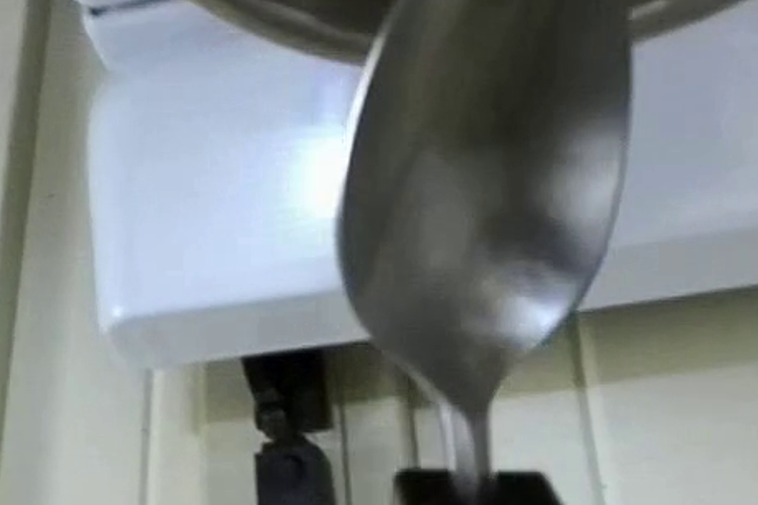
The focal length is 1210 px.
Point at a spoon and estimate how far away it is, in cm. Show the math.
Pixel: (496, 80)
Edge pixels: (348, 175), (615, 210)
Size in the image = √((615 − 348)² + (210 − 175)²) = 269 px
Physical size ≈ 3.9 cm
Distance from the camera = focal length × physical size ÷ size in the image = 1210 × 3.9 ÷ 269 = 17.5 cm
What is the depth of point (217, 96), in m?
0.393
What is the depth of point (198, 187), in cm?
38.8
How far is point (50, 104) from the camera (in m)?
0.567
